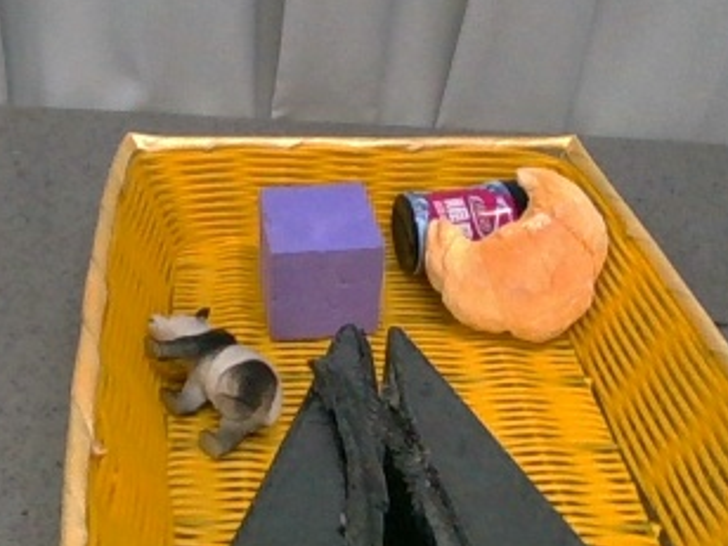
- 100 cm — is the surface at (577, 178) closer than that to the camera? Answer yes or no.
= Yes.
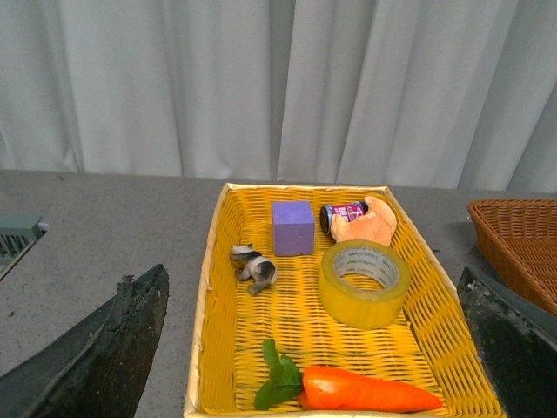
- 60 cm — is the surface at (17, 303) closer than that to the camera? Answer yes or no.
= Yes.
